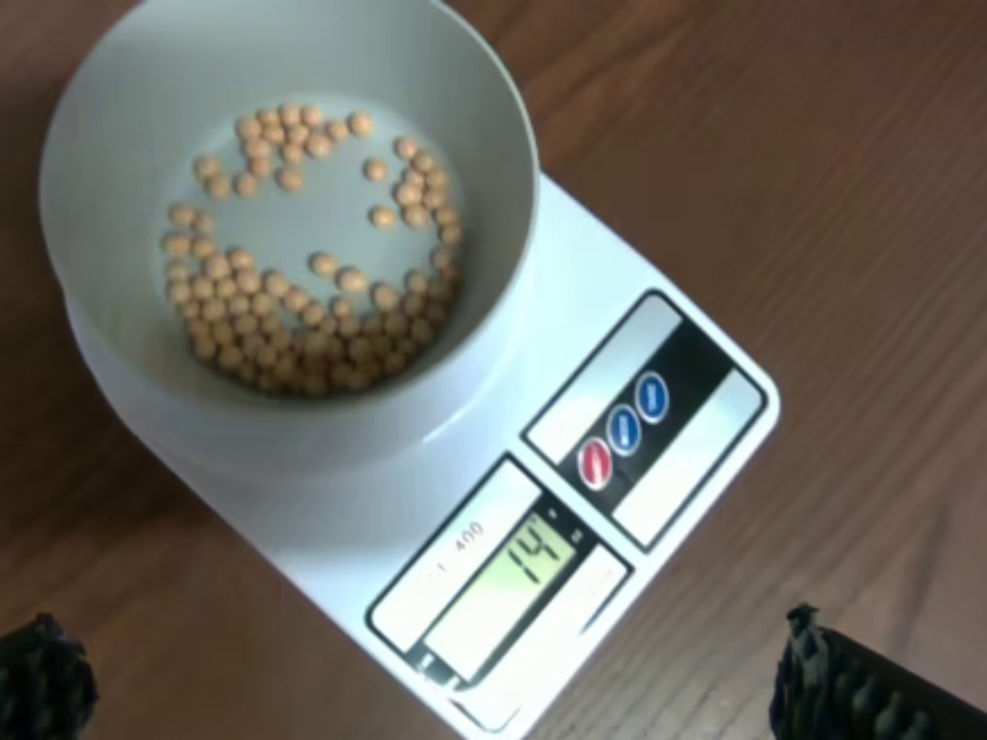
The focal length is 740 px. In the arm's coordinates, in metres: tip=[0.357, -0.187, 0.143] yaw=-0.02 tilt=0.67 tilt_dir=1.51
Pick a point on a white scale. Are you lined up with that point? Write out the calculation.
White scale: pixel (477, 552)
Where the gripper would land if lowered straight down: (413, 612)
Gap right in the image ≈ 0.020 m
Gap up in the image ≈ 0.018 m
Image right, in the arm's axes = (cos(yaw), sin(yaw)) = (cos(-0.02), sin(-0.02)) = (1.000, -0.020)
Image up, in the arm's axes = (-sin(yaw), cos(yaw)) = (0.020, 1.000)
Move = gap right · image right + gap up · image up = 0.020 · (1.000, -0.020) + 0.018 · (0.020, 1.000) = (0.020, 0.018) m
Target = tip + move = (0.357, -0.187) + (0.020, 0.018) = (0.377, -0.169) m
Distance to move = √(0.020² + 0.018²) = 0.027 m
Lined up (within 0.02 m)? 0.027 ≥ 0.02, so no
